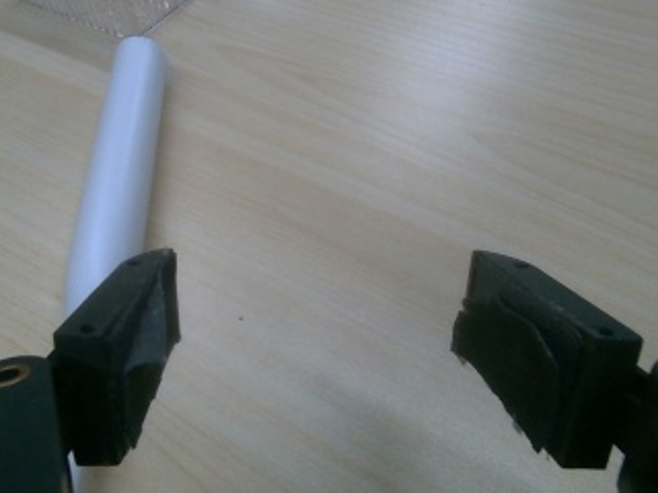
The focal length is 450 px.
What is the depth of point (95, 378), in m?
0.065
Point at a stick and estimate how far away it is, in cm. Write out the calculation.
Position in the image: (118, 167)
Edge pixels: (89, 172), (151, 186)
Size in pixels = √((151 − 89)² + (186 − 172)²) = 64 px
Physical size ≈ 2.4 cm
Depth = focal length × physical size / size in pixels = 450 × 2.4 / 64 = 16.9 cm
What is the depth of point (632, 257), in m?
0.172
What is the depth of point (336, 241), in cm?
17.8
